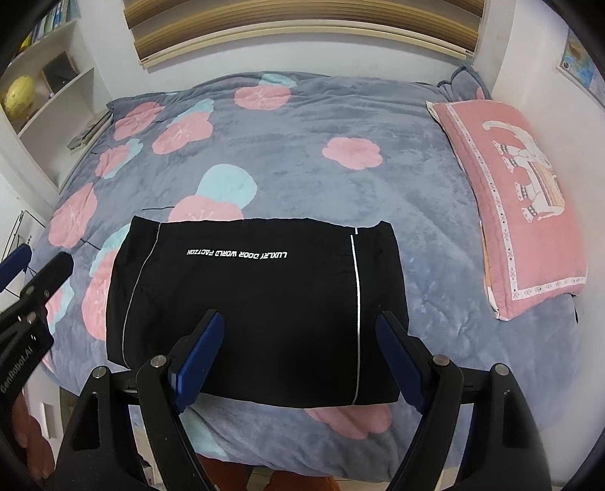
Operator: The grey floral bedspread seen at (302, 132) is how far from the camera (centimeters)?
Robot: 60.7
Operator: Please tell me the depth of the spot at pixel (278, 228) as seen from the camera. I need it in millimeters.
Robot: 372
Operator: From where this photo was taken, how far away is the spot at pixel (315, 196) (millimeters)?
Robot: 501
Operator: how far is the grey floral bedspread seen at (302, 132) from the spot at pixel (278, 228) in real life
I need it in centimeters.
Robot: 38.7
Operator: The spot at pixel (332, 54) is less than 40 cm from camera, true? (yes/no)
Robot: No
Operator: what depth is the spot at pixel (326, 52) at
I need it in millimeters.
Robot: 644
